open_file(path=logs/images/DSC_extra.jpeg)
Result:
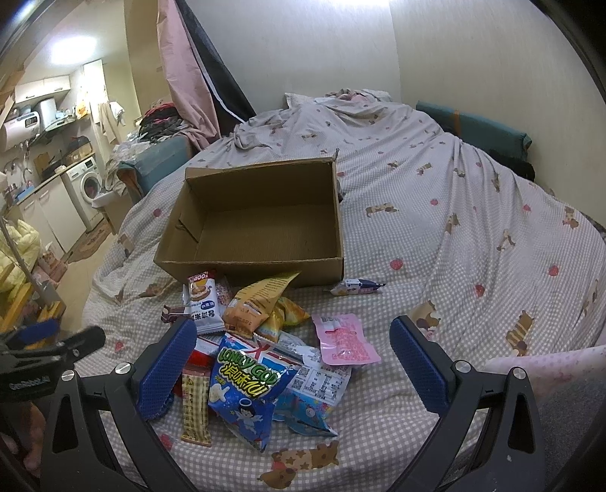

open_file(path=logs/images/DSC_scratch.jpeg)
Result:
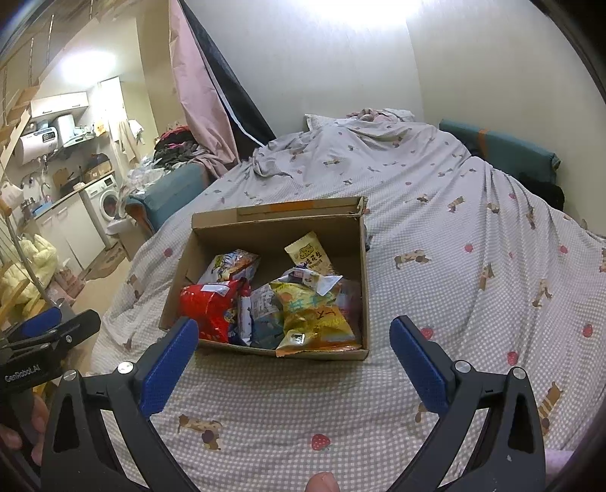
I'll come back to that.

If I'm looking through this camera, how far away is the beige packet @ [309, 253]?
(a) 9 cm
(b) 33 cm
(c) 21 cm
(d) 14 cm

b

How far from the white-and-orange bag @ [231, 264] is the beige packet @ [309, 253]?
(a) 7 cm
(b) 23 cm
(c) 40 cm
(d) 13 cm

d

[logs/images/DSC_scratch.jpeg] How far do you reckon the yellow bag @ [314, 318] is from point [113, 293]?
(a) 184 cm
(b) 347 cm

a

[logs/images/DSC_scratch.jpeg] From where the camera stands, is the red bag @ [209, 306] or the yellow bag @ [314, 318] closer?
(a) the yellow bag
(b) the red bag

a

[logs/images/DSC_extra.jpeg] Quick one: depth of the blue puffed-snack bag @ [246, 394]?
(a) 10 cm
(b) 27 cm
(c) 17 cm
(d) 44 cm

c

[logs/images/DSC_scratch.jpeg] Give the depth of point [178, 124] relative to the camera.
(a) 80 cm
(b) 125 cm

b

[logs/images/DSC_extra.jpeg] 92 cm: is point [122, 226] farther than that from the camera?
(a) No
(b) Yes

a

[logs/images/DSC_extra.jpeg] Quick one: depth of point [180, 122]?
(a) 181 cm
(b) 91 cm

b

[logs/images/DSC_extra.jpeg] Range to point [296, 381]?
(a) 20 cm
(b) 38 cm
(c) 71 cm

a

